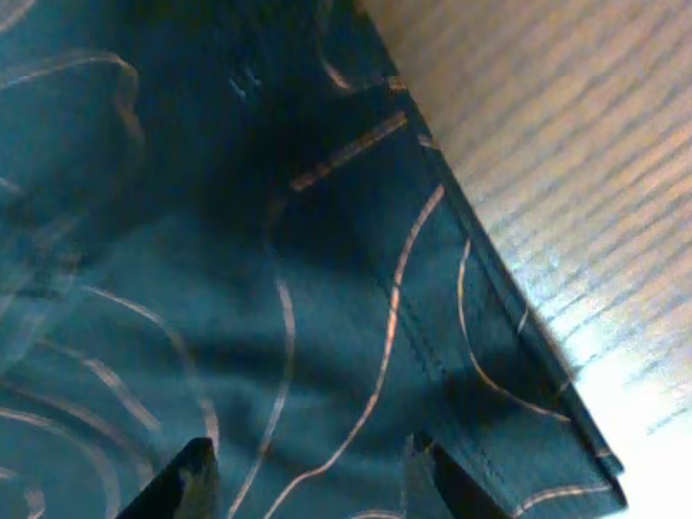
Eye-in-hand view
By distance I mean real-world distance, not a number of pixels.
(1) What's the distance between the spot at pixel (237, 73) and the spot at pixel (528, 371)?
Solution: 8.6 centimeters
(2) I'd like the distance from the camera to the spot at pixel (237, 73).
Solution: 10.6 centimeters
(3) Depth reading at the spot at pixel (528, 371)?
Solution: 12.4 centimeters
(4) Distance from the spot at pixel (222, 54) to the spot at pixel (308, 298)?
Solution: 5.2 centimeters
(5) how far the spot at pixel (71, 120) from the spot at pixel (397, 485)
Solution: 10.9 centimeters
